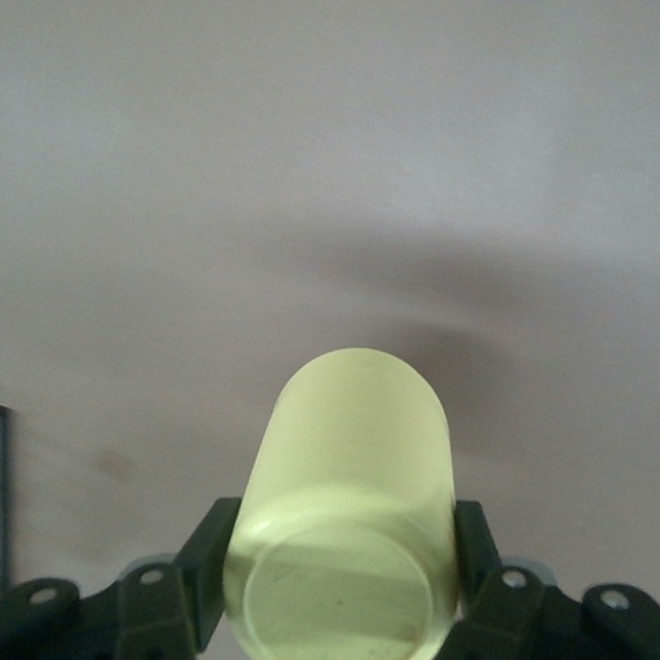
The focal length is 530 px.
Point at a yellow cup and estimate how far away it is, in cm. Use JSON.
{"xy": [343, 560], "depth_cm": 12.0}
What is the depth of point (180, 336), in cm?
38.6
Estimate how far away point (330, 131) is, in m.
0.340
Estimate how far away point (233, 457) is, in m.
0.400
